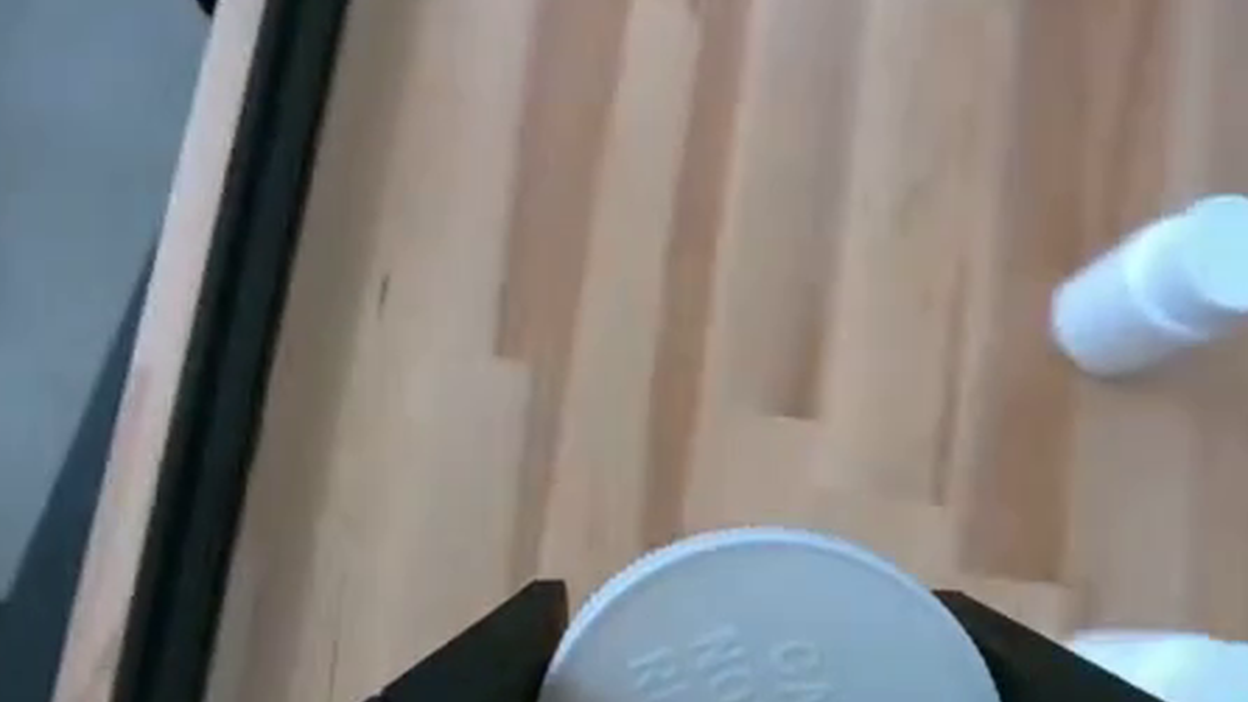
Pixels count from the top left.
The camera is 29.9 centimetres above the table.
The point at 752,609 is 21.8 centimetres above the table.
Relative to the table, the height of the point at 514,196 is 0.0 centimetres.
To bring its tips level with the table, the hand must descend 18.9 centimetres.
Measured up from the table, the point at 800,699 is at 21.9 centimetres.
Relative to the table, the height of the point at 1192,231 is 6.9 centimetres.
